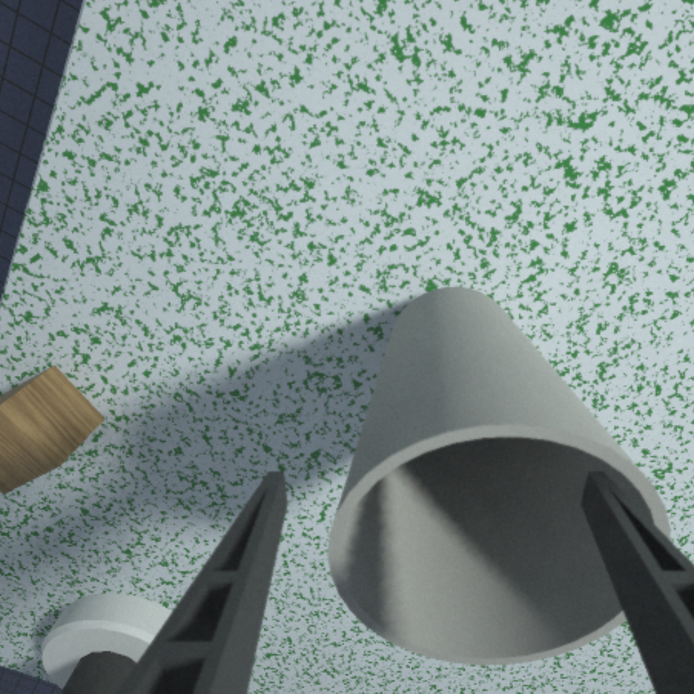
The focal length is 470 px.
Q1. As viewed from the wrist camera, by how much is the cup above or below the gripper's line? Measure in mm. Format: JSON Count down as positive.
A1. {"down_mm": 52}

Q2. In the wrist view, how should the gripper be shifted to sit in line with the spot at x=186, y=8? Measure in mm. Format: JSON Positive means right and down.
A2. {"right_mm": -81, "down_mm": -106}

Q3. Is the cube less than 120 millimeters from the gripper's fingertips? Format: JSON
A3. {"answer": false}

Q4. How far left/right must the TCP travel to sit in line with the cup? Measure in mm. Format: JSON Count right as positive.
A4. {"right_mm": 20}

